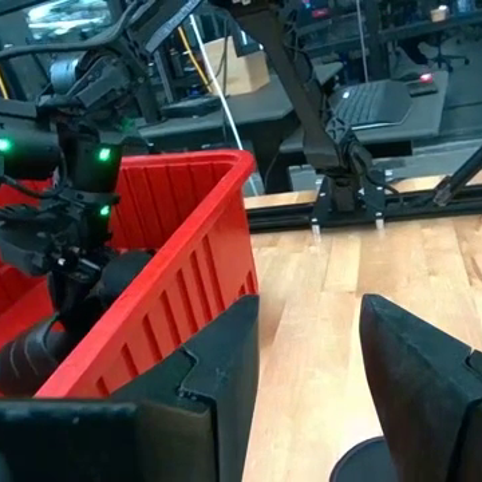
**Question:** Estimate the sideways and vertical offset of the slide at [47, 346] from the gripper's line of sight.
**Answer:** left by 9.4in; down by 7.7in

**Question:** Would a 5in advance of the TCP along its approach vector fall short of the slide at [47, 346]?
**Answer:** yes

